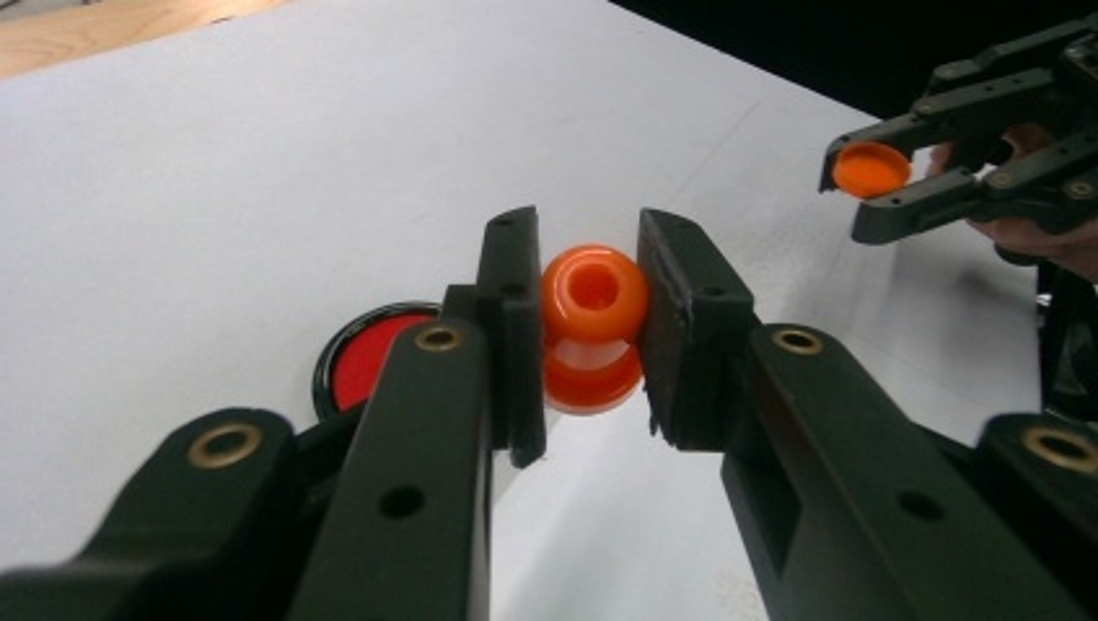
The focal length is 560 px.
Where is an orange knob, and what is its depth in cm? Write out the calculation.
Position in the image: (591, 280)
Endpoints: (594, 247), (594, 412)
Size in pixels = 412 - 247 = 165 px
Real size ≈ 3.1 cm
Depth = focal length × real size / size in pixels = 560 × 3.1 / 165 = 10.5 cm
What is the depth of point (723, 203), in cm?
31.9
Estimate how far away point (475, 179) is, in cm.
29.2
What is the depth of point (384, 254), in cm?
24.7
